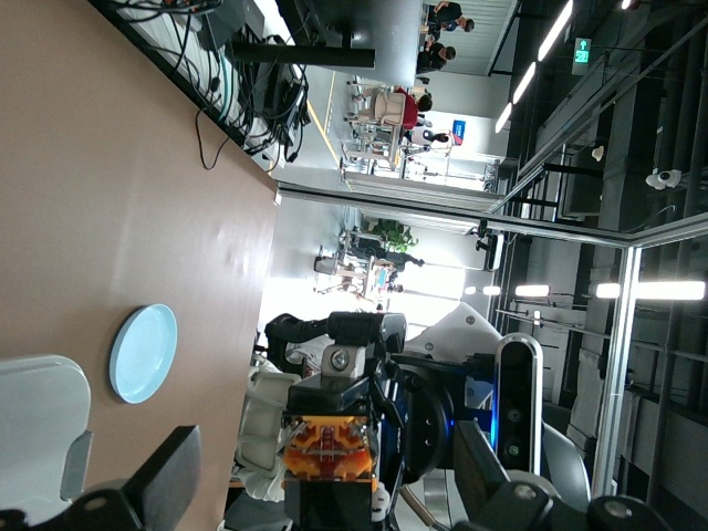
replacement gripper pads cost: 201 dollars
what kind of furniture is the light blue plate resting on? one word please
table
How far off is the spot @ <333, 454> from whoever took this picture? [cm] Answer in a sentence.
The distance from the camera to the spot @ <333, 454> is 20.8 centimetres.
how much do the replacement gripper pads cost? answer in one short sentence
the replacement gripper pads cost 201 dollars.
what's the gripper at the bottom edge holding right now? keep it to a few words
nothing that i can see
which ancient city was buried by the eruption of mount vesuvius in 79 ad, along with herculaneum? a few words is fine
the roman city of pompeii
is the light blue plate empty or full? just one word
empty
